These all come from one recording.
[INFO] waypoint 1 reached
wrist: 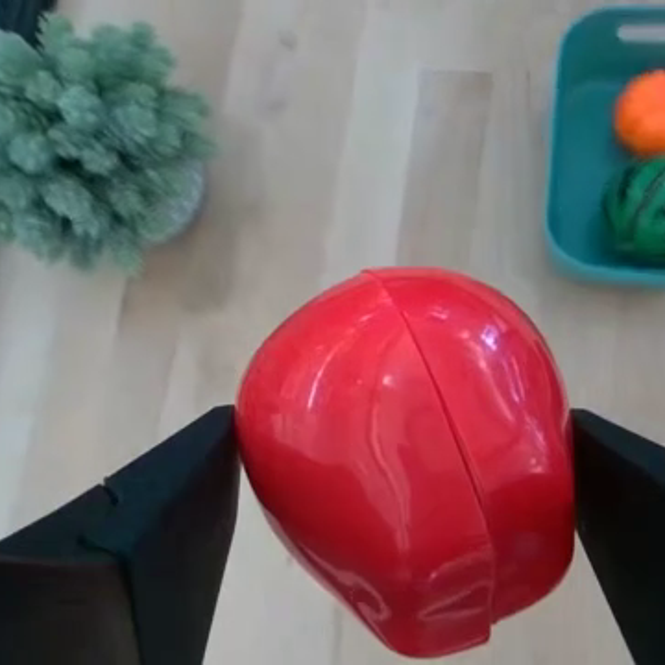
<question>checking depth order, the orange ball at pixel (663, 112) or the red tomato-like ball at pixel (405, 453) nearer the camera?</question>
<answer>The red tomato-like ball is closest.</answer>
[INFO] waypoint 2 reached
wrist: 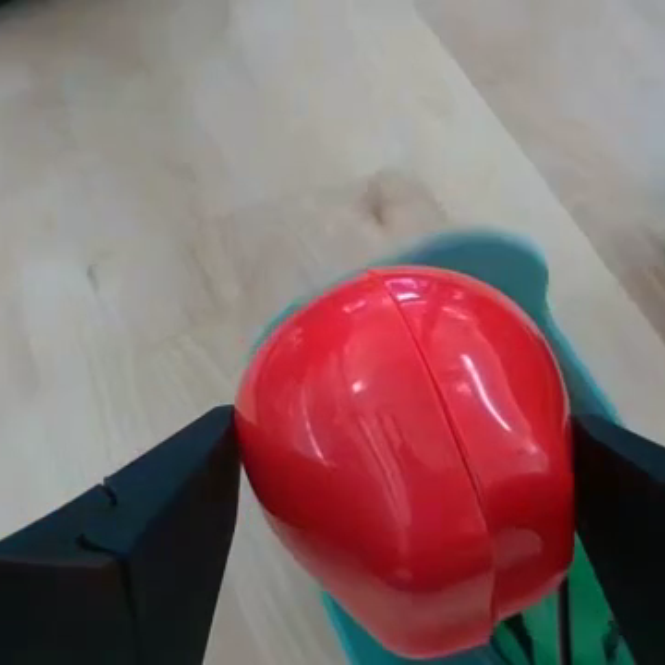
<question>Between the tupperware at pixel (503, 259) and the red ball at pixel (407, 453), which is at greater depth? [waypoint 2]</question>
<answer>The tupperware sits farther back.</answer>
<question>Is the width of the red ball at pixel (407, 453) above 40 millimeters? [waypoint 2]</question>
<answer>Yes.</answer>
